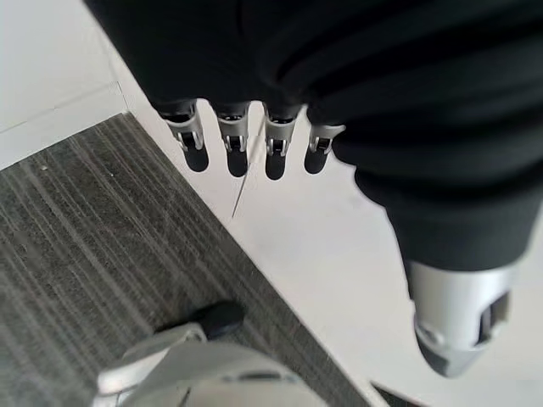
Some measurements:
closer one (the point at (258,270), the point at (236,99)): The point at (236,99).
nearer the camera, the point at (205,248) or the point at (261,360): The point at (261,360).
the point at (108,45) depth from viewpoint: 19 inches.
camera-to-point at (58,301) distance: 22 inches.
